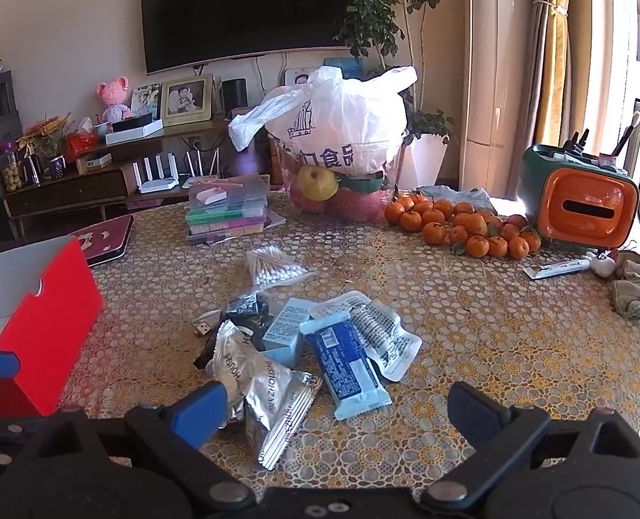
Operator: At what distance from the camera does the spot at pixel column 592, row 124 appear (centimetres)?
Robot: about 114.9 cm
Operator: Quick one: how much further out is the low wooden cabinet at column 73, row 192 than the blue wrapped bar at column 347, row 366 (centimetres)?
Robot: about 156.1 cm
Operator: At what distance from the camera does the orange-fronted holder at column 581, row 207 appear (centimetres)?
Robot: about 47.6 cm
Operator: Compute the depth of the dark television at column 252, row 8 in camera coordinates. I need it in centimetres.
Robot: about 158.4 cm
Operator: Give me the depth of the pale blue packet at column 287, row 332. I need it in centimetres.
Robot: about 34.7 cm
Operator: How much distance separates the camera from the silver foil pouch at column 267, row 391 (centimetres)?
Robot: about 26.7 cm
